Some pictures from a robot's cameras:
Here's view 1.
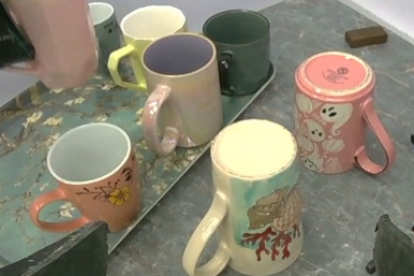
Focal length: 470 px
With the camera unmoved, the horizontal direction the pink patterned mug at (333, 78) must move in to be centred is left.
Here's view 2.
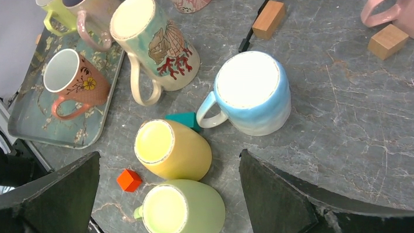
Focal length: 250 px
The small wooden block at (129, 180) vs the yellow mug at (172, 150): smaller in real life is the small wooden block.
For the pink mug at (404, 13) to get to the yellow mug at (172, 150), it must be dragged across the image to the left.
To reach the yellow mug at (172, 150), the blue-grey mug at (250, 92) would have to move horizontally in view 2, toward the left.
